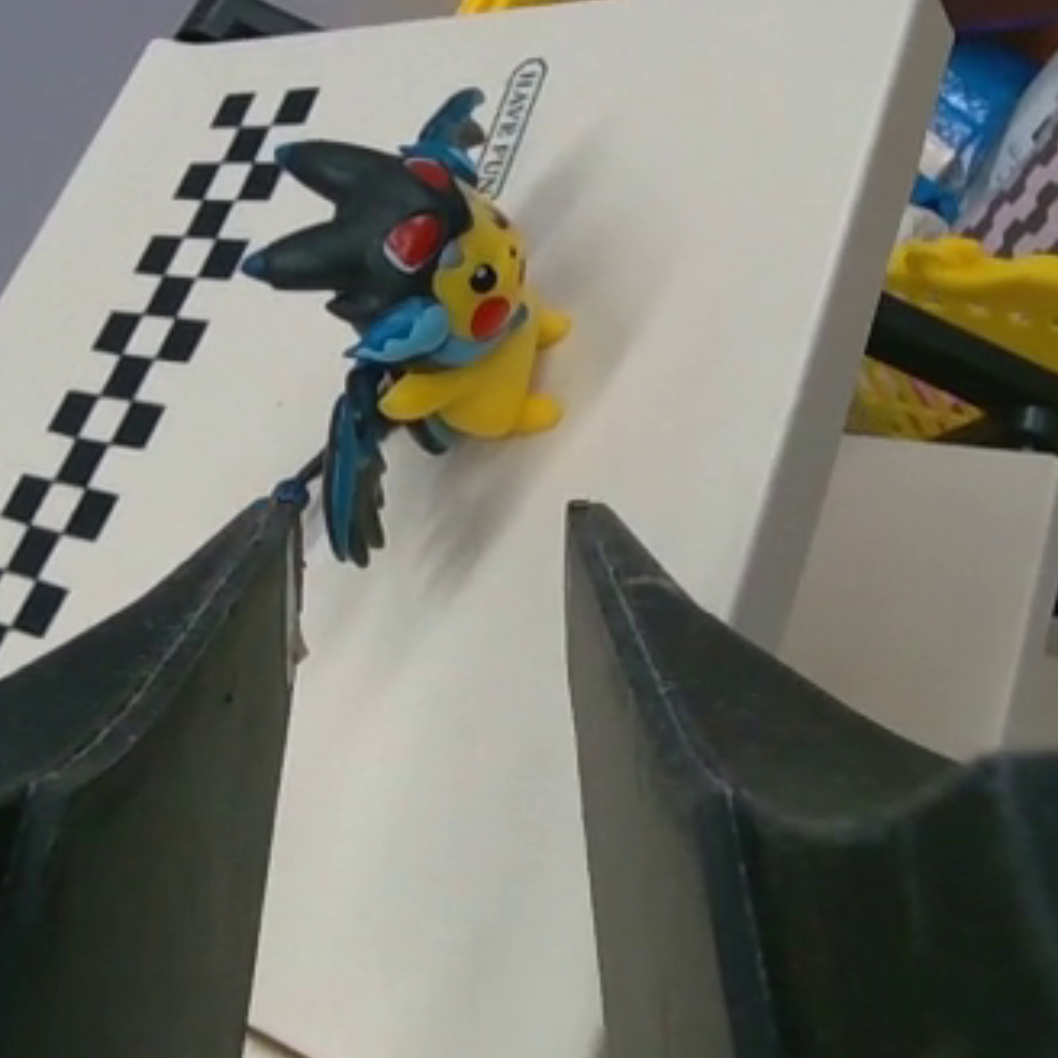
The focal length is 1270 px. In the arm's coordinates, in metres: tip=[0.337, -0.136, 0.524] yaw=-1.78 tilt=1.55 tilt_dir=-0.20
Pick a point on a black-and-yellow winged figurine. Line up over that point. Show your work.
Black-and-yellow winged figurine: pixel (446, 308)
Where the gripper would land: (661, 741)
Gap right in the picture ≈ -0.016 m
Gap up in the picture ≈ 0.064 m
Picture right, in the arm's axes = (cos(yaw), sin(yaw)) = (cos(-1.78), sin(-1.78)) = (-0.208, -0.978)
Picture up, in the arm's axes = (-sin(yaw), cos(yaw)) = (0.978, -0.208)
Move = gap right * picture right + gap up * picture up = -0.016 * (-0.208, -0.978) + 0.064 * (0.978, -0.208) = (0.066, 0.002) m
Goal = tip + move = (0.337, -0.136) + (0.066, 0.002) = (0.403, -0.134) m
Distance to move = sqrt(0.066^2 + 0.002^2) = 0.066 m
Lined up before moving (within 0.02 m)? 0.066 >= 0.02, so no
